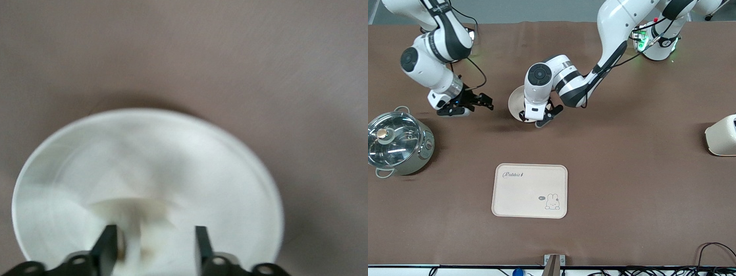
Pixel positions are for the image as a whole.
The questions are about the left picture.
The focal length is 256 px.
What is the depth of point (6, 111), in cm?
17.7
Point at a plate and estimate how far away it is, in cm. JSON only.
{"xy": [222, 170], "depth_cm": 18.6}
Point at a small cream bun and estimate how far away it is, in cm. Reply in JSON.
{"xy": [136, 234], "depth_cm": 18.5}
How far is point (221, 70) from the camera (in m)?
0.160
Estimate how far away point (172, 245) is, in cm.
21.7
